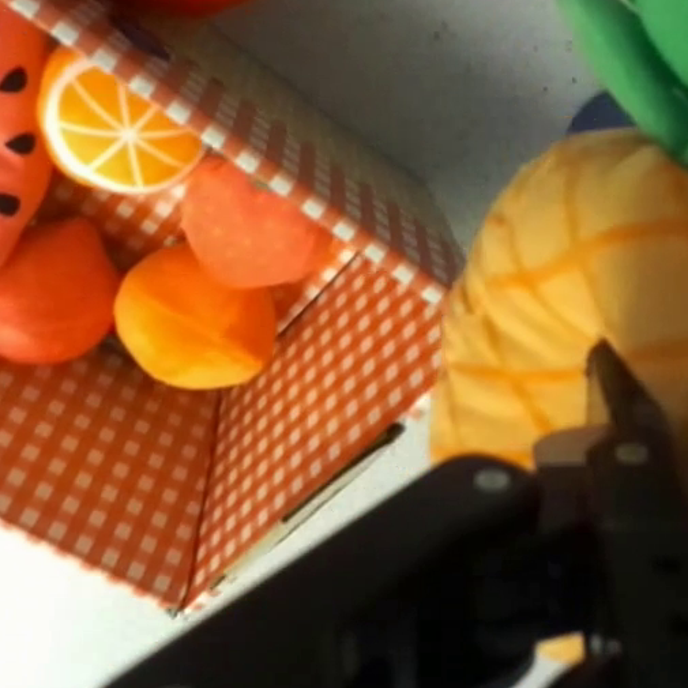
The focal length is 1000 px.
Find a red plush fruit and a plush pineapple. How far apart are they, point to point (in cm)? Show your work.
Red plush fruit: at (260, 245), depth ≈ 32.5 cm
Plush pineapple: at (647, 249), depth ≈ 15.8 cm
Difference in the image plane ≈ 9.6 cm
Depth difference = 32.5 − 15.8 = 16.7 cm
Straight-line distance = √(difference in the image plane² + depth difference²) = √(9.6² + 16.7²) = 19.3 cm
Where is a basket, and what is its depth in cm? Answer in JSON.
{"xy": [132, 470], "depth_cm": 37.9}
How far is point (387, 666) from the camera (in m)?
0.10
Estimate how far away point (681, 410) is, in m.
0.15
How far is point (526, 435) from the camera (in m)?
0.17
